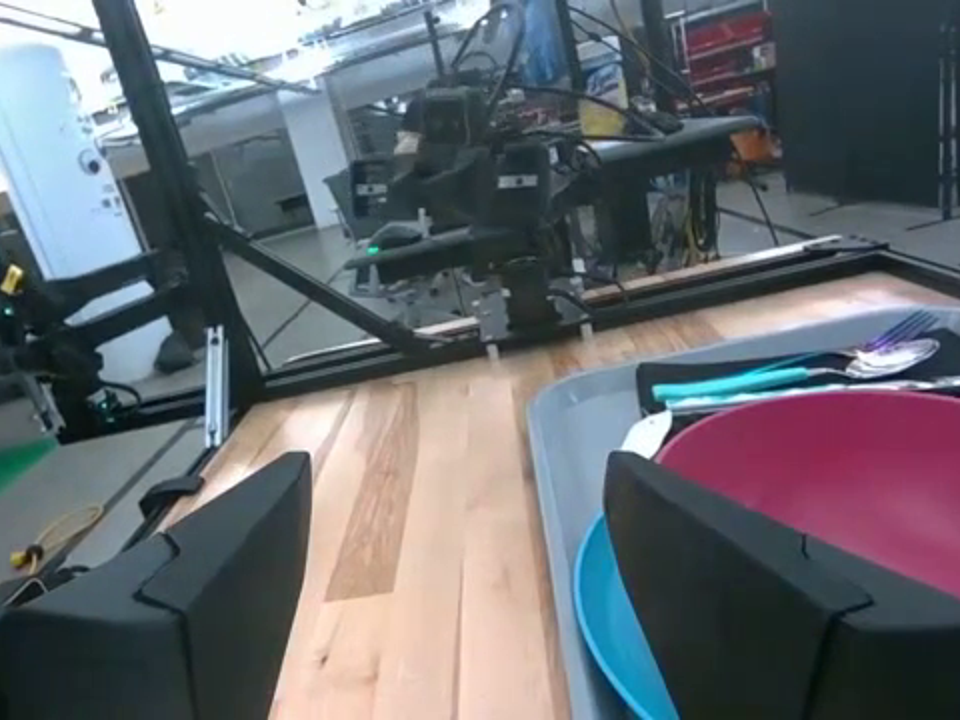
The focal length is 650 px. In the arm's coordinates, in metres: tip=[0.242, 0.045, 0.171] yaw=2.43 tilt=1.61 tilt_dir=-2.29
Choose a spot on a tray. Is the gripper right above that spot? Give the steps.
Tray: pixel (555, 429)
Going straight down, the gripper lands: below the image
Error right in the image ~ 0.076 m
Error up in the image ~ 0.389 m
Image right, in the arm's axes = (cos(yaw), sin(yaw)) = (cos(2.43), sin(2.43)) = (-0.757, 0.653)
Image up, in the arm's axes = (-sin(yaw), cos(yaw)) = (-0.653, -0.757)
Move = error right * image right + error up * image up = 0.076 * (-0.757, 0.653) + 0.389 * (-0.653, -0.757) = (-0.312, -0.245) m
Target = tip + move = (0.242, 0.045) + (-0.312, -0.245) = (-0.070, -0.200) m
Length of the move = sqrt((-0.312)**2 + (-0.245)**2) = 0.397 m
Lined up (within 0.02 m)? 0.397 >= 0.02, so no
